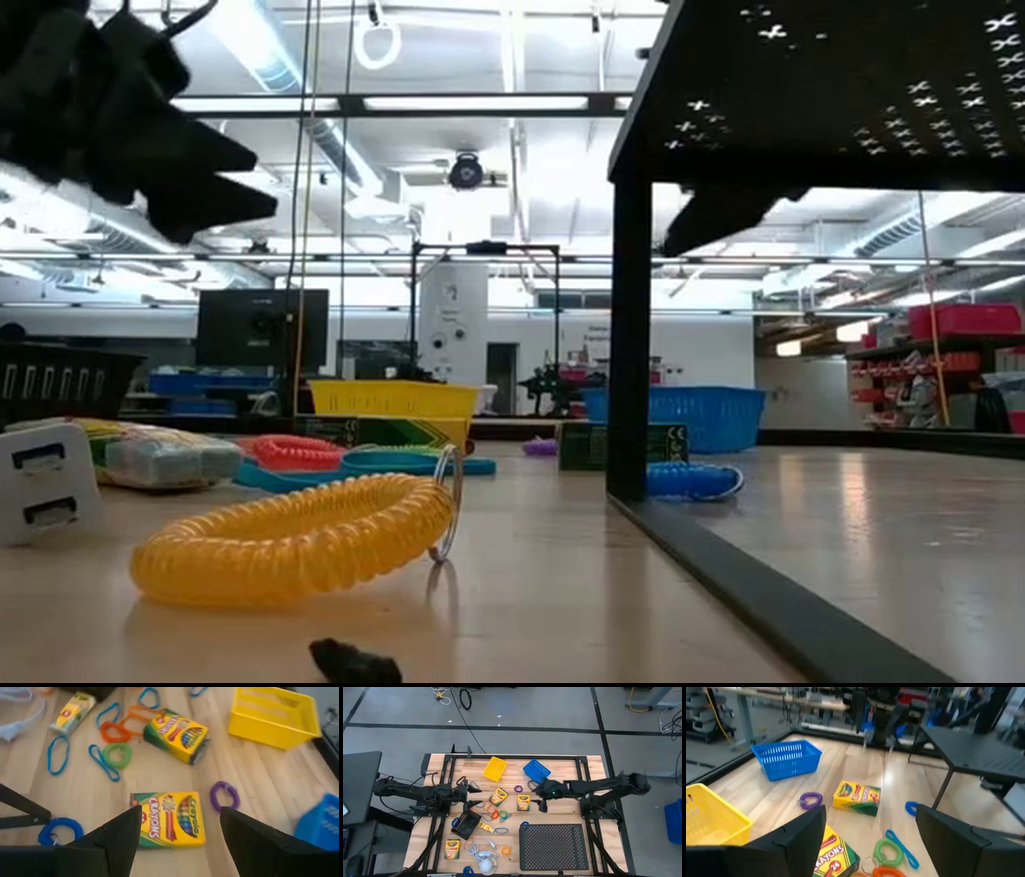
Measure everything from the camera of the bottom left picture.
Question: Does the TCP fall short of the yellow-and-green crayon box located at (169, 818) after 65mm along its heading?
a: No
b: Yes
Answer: b

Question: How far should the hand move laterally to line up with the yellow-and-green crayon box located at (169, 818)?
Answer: Left 9mm.

